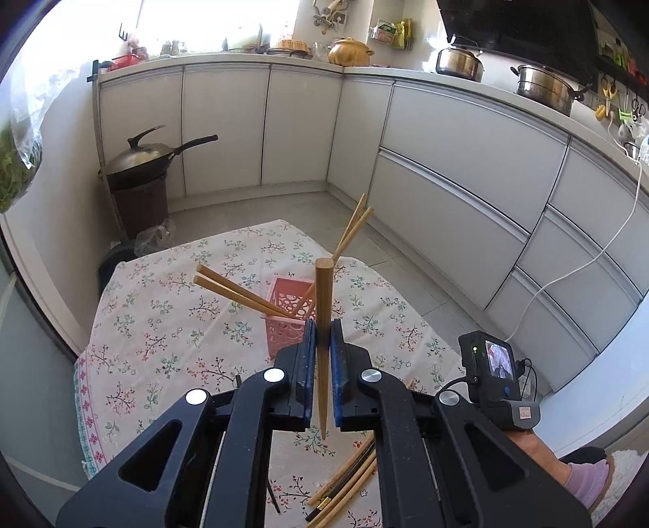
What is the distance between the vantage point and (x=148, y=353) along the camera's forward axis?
0.299m

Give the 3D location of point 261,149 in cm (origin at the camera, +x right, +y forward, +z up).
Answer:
(-31.2, 112.9, 57.9)

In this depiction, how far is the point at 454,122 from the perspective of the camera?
2.143 ft

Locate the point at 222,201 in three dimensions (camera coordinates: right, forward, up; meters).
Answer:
(-0.536, 1.211, 0.334)

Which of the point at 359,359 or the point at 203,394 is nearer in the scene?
the point at 203,394

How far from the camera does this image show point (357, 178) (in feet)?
3.921

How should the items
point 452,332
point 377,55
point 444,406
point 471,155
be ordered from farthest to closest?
point 377,55
point 452,332
point 471,155
point 444,406

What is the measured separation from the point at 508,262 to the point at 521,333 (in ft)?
0.771

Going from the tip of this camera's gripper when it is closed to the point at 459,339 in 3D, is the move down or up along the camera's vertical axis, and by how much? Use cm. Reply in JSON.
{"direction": "down", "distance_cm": 4.8}

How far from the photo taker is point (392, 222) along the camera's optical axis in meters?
1.068

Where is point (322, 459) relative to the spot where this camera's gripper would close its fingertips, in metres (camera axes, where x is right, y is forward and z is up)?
(-0.002, 0.107, -0.203)

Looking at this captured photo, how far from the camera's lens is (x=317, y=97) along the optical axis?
1069mm

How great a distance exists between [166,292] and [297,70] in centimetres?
113.3

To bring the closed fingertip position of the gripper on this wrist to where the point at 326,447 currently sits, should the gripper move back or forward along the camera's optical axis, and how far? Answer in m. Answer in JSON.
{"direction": "forward", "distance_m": 0.120}

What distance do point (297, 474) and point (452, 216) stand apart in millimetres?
848

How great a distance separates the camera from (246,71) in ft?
2.718

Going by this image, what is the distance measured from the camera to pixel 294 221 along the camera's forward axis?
118.9 centimetres

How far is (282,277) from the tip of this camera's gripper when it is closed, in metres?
0.217

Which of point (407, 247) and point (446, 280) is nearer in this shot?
point (446, 280)

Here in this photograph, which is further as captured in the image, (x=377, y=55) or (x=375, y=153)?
(x=377, y=55)

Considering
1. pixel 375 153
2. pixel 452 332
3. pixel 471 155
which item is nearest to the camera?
pixel 471 155

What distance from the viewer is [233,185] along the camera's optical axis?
1.182 meters

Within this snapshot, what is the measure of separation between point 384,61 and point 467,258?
1445 millimetres

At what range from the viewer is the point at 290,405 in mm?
71

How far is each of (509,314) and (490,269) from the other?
0.544 ft

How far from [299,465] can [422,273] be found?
0.911 m

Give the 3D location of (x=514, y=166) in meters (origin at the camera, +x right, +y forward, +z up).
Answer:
(0.551, 0.522, 0.285)
